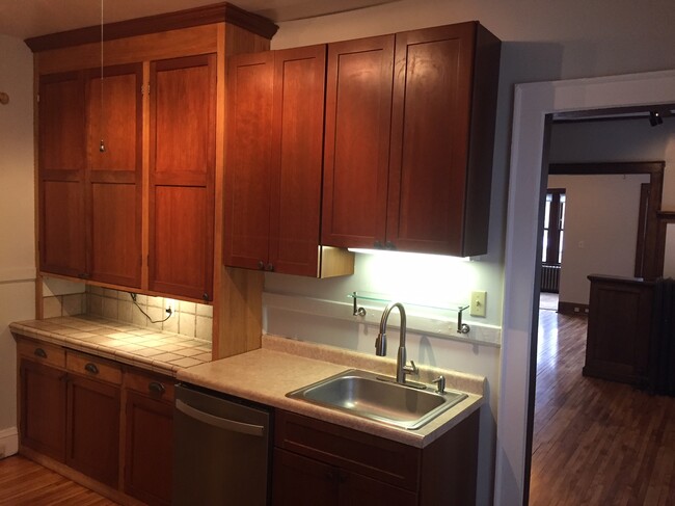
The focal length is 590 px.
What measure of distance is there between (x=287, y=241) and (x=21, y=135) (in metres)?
2.09

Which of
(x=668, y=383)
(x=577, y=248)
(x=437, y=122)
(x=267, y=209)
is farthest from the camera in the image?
(x=577, y=248)

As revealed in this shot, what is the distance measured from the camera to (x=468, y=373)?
2.58 meters

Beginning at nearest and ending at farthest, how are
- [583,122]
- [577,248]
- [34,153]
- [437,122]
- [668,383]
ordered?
[437,122]
[34,153]
[668,383]
[583,122]
[577,248]

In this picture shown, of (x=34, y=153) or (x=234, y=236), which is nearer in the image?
(x=234, y=236)

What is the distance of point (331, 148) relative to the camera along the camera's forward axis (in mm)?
2572

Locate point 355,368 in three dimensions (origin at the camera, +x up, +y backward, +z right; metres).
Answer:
(-0.56, -2.87, 0.09)

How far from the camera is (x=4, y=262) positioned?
3.62 metres

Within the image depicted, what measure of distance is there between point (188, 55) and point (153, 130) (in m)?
0.44

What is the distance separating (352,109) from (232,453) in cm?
156

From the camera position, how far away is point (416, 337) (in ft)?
8.93

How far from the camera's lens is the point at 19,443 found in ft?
12.3

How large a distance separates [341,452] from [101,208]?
6.72ft

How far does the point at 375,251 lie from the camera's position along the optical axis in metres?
2.64

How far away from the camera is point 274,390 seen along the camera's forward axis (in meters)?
2.51

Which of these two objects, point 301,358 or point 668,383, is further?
point 668,383

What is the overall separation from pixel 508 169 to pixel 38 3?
7.94ft

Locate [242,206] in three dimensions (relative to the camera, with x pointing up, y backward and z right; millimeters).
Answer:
(226, -2861, -459)

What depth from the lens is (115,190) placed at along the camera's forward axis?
333 centimetres

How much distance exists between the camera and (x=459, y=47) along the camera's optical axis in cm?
223

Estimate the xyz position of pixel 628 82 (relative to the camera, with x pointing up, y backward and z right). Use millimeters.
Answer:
(630, -2191, 1077)

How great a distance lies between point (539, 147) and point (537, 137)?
4cm

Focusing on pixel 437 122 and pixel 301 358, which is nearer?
pixel 437 122
